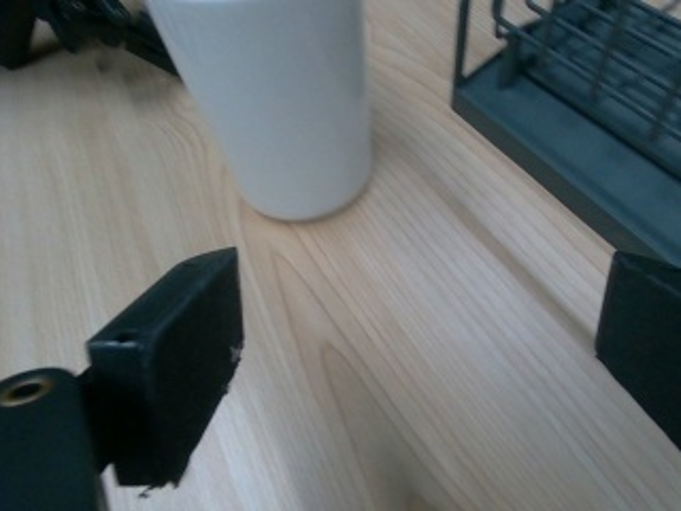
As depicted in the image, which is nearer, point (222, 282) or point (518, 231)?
point (222, 282)

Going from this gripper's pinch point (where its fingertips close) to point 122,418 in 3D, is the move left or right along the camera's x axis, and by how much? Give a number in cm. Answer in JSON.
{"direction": "left", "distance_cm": 4.7}

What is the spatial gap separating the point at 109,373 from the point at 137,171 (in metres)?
0.204

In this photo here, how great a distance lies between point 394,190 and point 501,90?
0.074 m

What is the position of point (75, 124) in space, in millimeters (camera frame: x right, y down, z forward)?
(-152, -76, 277)

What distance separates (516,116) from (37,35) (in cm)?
33.9

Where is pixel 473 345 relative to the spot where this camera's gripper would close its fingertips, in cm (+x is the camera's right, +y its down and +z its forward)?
(3.2, 2.7, 5.5)

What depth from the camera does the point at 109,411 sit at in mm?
66

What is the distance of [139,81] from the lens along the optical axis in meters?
0.296

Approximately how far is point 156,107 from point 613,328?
26.9 centimetres

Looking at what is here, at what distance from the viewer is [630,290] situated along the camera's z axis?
82 mm

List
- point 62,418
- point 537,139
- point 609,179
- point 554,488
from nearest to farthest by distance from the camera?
point 62,418 < point 554,488 < point 609,179 < point 537,139

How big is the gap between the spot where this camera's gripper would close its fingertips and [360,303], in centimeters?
7.3

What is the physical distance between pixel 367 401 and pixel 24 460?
0.395ft

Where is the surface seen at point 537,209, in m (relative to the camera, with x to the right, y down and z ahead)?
(0.087, -0.020, 0.198)

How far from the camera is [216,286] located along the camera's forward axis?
0.276ft

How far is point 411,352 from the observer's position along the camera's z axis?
0.168 m

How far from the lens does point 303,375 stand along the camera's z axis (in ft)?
0.553

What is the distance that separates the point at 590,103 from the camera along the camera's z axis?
0.650 feet

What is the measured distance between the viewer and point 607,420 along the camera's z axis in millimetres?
145

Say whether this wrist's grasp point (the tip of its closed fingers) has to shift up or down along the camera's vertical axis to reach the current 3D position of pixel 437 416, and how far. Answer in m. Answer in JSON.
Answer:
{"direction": "down", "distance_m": 0.048}

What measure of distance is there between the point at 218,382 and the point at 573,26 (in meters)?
0.235

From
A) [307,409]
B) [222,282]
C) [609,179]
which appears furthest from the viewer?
[609,179]

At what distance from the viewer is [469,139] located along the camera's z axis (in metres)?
0.229

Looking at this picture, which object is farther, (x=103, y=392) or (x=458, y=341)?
(x=458, y=341)

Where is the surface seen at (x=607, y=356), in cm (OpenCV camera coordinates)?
(5.4, 2.0, 8.9)

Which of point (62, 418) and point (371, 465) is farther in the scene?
point (371, 465)
